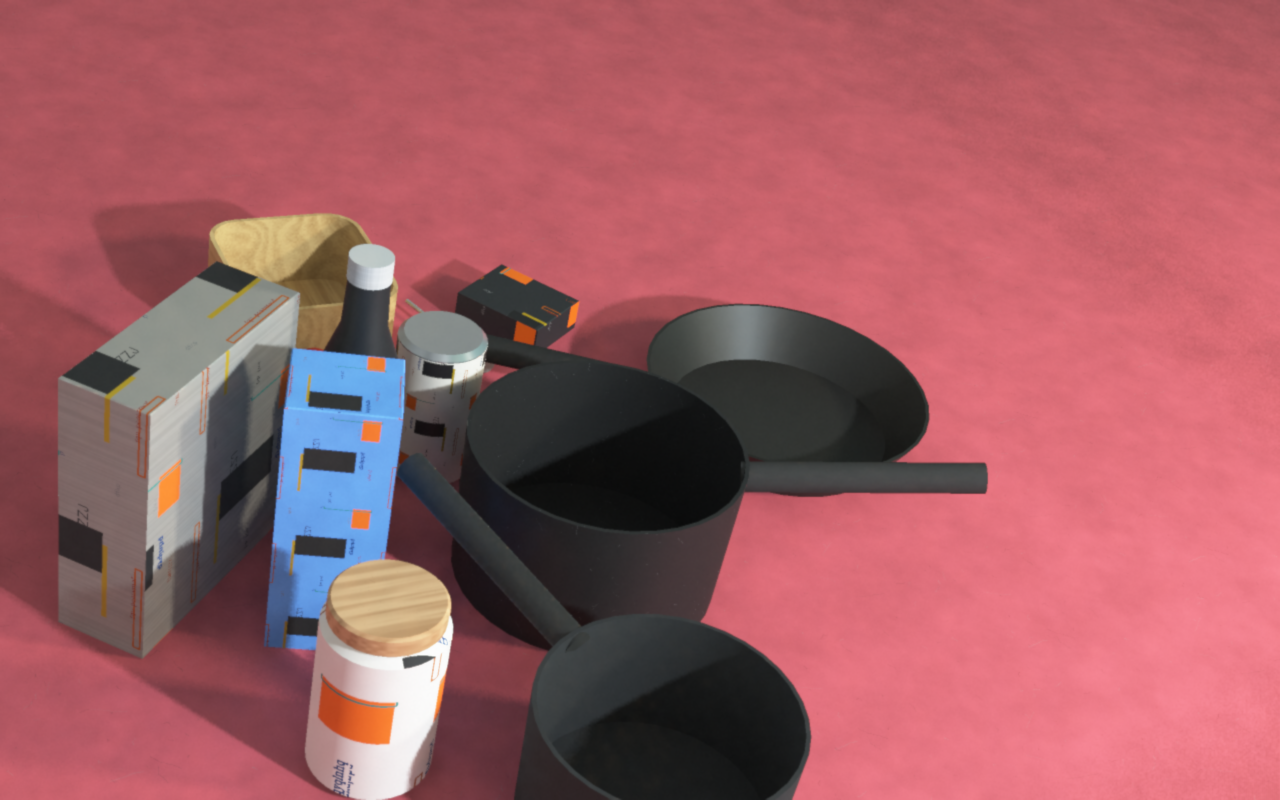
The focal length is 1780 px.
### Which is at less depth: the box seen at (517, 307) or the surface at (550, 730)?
surface at (550, 730)

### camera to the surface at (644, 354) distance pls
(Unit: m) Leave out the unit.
1.6

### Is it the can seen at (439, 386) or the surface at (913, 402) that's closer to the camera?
can seen at (439, 386)

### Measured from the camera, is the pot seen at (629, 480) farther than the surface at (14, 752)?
Yep

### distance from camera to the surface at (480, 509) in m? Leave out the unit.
1.2

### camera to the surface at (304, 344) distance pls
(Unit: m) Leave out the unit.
1.4

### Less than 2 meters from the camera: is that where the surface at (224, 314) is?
Yep

